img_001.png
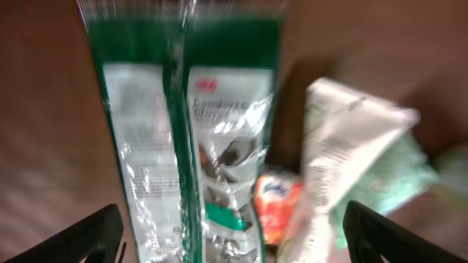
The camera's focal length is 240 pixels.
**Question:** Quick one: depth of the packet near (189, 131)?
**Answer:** 18.5cm

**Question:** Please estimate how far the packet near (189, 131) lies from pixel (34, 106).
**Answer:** 12.9cm

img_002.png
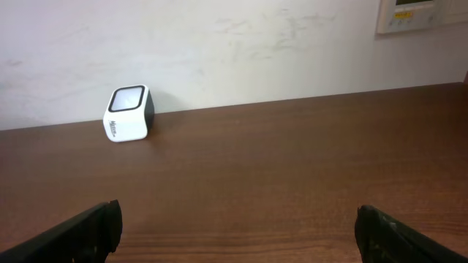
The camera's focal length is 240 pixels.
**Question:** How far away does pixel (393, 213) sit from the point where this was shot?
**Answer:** 28.6cm

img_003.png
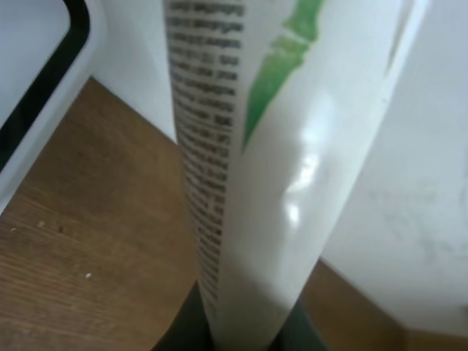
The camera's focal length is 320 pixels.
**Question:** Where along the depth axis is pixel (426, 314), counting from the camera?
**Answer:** 53.0cm

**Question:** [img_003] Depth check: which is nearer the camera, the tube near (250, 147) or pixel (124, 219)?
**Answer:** the tube near (250, 147)

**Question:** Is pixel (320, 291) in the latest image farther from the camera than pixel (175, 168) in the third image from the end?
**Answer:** yes

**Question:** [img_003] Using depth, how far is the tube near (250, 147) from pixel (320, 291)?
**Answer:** 40.6cm

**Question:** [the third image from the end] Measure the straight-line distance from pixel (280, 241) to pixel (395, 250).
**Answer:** 17.7cm

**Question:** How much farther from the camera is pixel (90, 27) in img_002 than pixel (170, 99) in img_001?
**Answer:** 35.9cm

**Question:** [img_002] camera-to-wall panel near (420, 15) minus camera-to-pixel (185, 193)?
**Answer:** 15.7cm

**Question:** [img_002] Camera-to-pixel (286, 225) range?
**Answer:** 29.0cm

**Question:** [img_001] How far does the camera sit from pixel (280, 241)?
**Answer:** 22.8cm

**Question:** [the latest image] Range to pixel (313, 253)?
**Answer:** 6.2cm

